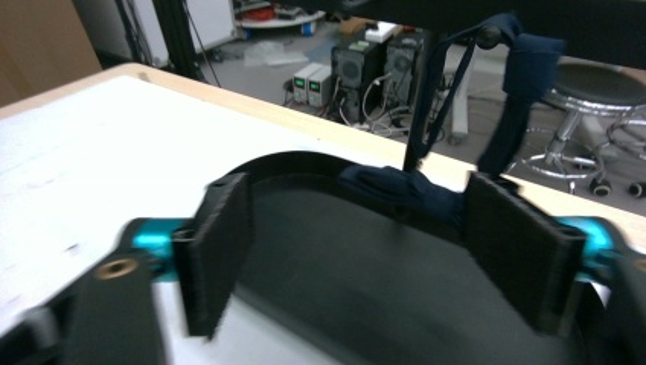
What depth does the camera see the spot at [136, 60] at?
The spot at [136, 60] lies at roughly 115.3 cm from the camera.
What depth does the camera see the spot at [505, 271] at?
The spot at [505, 271] lies at roughly 8.6 cm from the camera.
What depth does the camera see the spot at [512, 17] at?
The spot at [512, 17] lies at roughly 13.9 cm from the camera.
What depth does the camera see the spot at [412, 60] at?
The spot at [412, 60] lies at roughly 155.7 cm from the camera.
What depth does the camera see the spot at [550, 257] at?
The spot at [550, 257] lies at roughly 6.9 cm from the camera.
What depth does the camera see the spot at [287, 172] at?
The spot at [287, 172] lies at roughly 33.7 cm from the camera.
